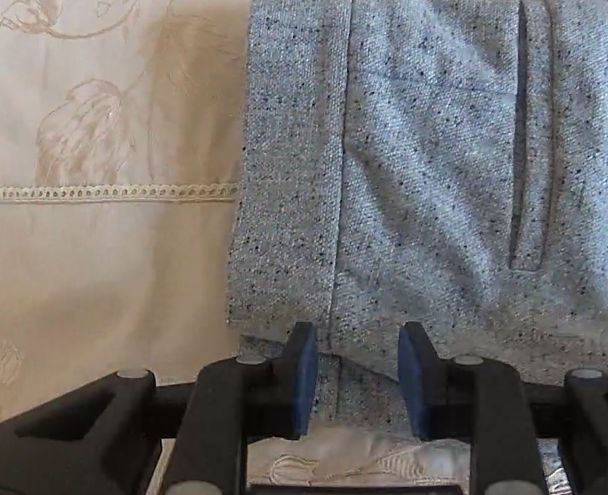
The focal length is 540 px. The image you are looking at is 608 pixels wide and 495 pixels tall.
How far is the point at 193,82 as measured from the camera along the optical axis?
262 millimetres

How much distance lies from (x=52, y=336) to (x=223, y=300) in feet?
0.30

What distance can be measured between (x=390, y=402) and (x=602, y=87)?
16.2cm

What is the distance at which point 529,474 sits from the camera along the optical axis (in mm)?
64

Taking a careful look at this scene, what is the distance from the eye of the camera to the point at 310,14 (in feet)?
0.73

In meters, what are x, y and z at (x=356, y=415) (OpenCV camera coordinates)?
(0.020, 0.067, 0.209)

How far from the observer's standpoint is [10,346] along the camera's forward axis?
24.5cm

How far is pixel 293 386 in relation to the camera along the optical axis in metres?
0.10

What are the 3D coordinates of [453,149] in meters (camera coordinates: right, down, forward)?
(0.060, -0.039, 0.209)

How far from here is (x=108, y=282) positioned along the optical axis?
0.25 meters

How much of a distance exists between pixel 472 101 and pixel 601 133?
0.191 feet

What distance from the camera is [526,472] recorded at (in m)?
0.07

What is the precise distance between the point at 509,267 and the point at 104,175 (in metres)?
0.19

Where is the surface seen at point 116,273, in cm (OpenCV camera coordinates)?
(-9.0, 1.3, 24.8)

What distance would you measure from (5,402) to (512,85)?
285 millimetres

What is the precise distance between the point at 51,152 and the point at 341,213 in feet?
0.53

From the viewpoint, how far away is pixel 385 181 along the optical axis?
20.9 cm

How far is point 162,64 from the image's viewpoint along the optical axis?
0.27 metres
